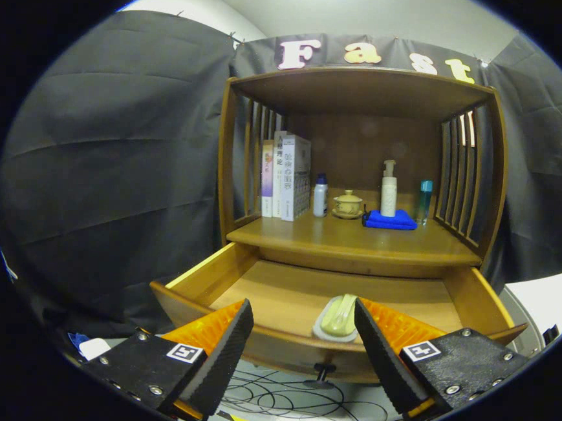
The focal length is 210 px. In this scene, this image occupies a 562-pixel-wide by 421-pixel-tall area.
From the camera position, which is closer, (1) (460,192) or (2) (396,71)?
(2) (396,71)

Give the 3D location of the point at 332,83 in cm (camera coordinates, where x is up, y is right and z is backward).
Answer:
(29.8, 9.7, -34.8)

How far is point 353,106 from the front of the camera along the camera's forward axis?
488 mm

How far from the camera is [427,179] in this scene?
1.782 feet

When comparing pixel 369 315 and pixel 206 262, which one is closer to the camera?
pixel 369 315

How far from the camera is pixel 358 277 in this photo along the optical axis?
0.43 metres

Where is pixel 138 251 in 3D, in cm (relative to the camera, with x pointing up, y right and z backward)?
(-19.8, -62.3, -75.3)

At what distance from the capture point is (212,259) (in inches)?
14.06

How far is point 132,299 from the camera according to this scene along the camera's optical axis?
711 millimetres

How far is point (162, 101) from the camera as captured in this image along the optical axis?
723 mm

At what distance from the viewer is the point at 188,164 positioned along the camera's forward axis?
2.962 feet

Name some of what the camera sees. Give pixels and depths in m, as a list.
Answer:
- brown wooden cabinet (363, 88): 0.352 m

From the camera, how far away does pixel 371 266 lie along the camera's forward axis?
43.1cm

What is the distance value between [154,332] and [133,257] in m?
0.49

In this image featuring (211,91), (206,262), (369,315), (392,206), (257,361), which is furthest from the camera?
(211,91)

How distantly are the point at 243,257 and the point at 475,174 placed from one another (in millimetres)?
559

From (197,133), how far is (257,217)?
2.196 ft

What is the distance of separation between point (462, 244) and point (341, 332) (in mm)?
338
